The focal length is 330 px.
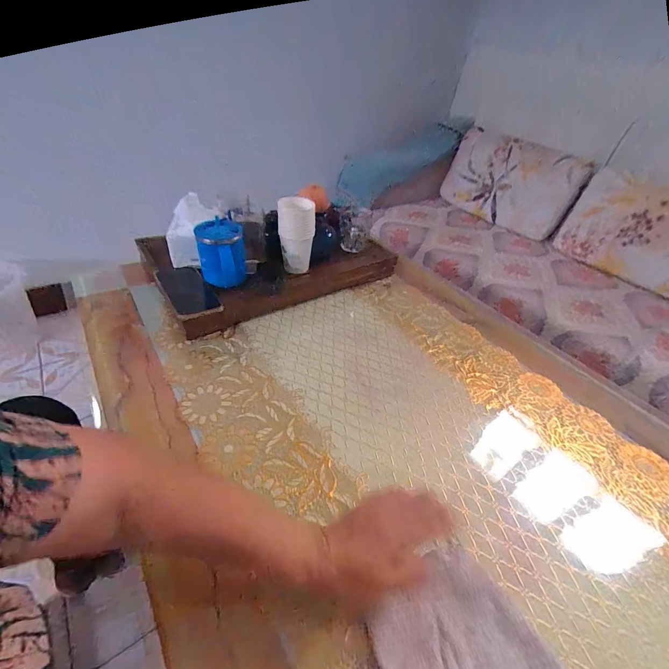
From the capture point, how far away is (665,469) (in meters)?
0.50

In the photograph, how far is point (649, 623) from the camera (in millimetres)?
354

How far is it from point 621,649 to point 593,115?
1.64m

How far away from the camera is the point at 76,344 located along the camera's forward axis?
46.58 inches

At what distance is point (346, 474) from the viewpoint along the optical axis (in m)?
0.45

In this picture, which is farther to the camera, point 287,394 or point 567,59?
point 567,59

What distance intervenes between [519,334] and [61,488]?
29.96 inches

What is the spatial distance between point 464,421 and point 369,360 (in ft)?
0.63

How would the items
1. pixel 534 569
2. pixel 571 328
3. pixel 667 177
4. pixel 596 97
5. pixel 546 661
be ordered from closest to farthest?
pixel 546 661, pixel 534 569, pixel 571 328, pixel 667 177, pixel 596 97

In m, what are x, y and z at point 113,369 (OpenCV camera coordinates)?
(-0.358, 0.056, 0.540)

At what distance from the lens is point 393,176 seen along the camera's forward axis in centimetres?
138.4

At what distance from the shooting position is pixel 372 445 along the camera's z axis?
19.16 inches

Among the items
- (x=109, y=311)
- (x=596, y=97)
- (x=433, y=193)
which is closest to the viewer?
(x=109, y=311)

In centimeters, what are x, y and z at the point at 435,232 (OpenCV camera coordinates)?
(39.9, -40.6, 131.9)

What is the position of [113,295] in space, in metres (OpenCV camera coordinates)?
(-0.460, -0.081, 0.693)

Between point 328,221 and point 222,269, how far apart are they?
0.25 meters

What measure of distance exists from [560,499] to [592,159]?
137.5 centimetres

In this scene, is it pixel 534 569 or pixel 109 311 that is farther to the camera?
pixel 109 311

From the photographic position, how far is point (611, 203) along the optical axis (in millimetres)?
1188

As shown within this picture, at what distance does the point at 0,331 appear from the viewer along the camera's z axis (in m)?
1.07

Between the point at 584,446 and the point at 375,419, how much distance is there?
33.2 centimetres

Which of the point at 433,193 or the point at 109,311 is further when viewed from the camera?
the point at 433,193

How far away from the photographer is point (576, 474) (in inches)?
18.96
